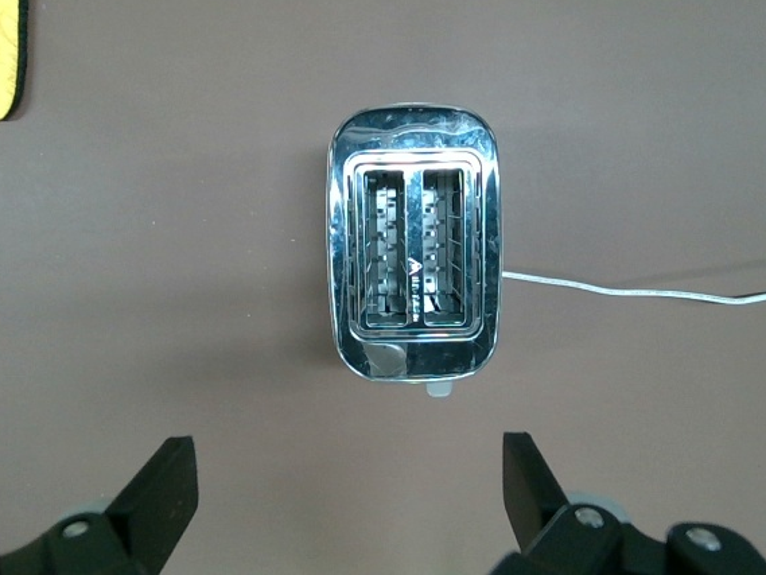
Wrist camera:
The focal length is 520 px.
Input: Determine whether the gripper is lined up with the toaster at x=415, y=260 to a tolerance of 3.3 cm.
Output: No.
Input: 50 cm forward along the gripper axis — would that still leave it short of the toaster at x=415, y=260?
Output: No.
